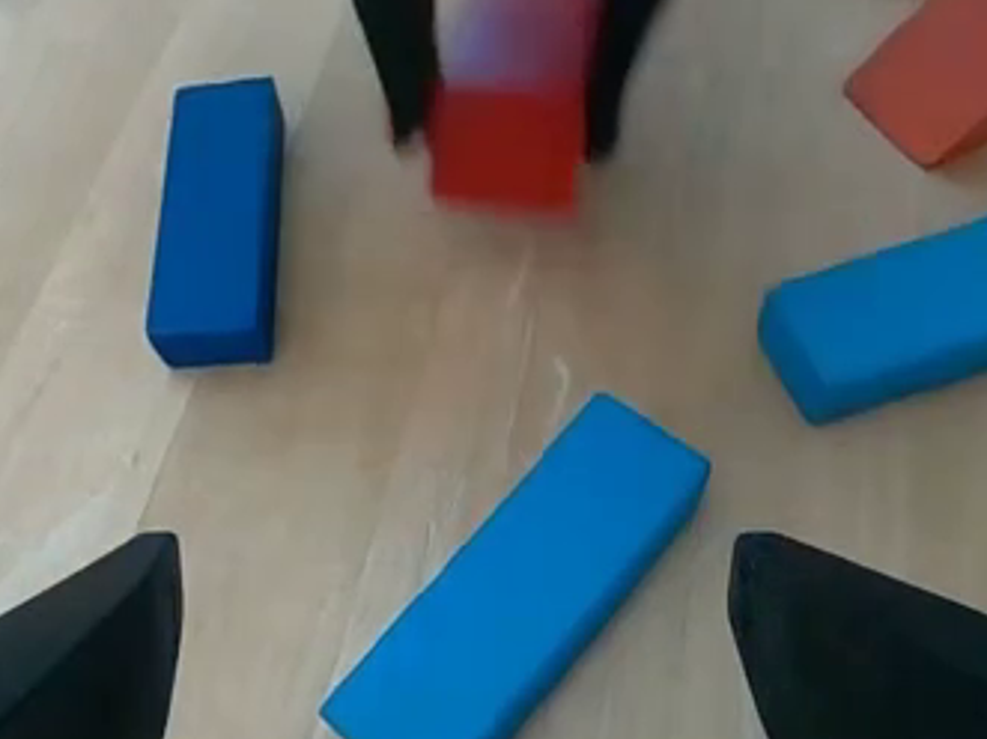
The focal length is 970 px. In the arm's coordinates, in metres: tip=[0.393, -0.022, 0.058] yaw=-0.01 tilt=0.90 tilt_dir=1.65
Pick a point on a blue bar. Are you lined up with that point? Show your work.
Blue bar: pixel (520, 597)
Going straight down, the gripper lands at: (460, 710)
Error right in the image ≈ 0.011 m
Error up in the image ≈ 0.018 m
Image right, in the arm's axes = (cos(yaw), sin(yaw)) = (cos(-0.01), sin(-0.01)) = (1.000, -0.010)
Image up, in the arm's axes = (-sin(yaw), cos(yaw)) = (0.010, 1.000)
Move = error right × image right + error up × image up = 0.011 × (1.000, -0.010) + 0.018 × (0.010, 1.000) = (0.011, 0.018) m
New position = tip + move = (0.393, -0.022) + (0.011, 0.018) = (0.404, -0.004) m
Length of the move = √(0.011² + 0.018²) = 0.021 m
Lined up (within 0.02 m)? 0.021 ≥ 0.02, so no
